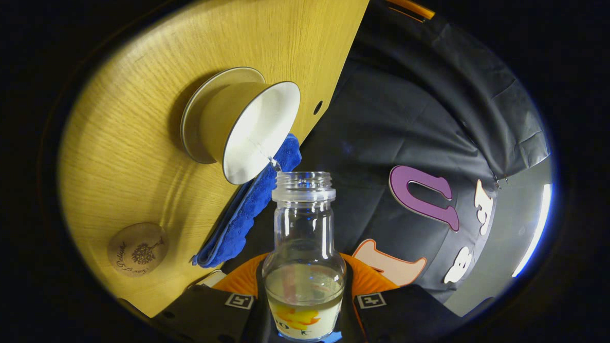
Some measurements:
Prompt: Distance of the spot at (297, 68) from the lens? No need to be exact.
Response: 0.26m

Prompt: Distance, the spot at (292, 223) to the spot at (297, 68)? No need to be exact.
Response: 0.31m

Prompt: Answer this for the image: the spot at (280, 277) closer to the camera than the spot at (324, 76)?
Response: yes

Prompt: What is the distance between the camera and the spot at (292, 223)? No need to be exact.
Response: 0.09m

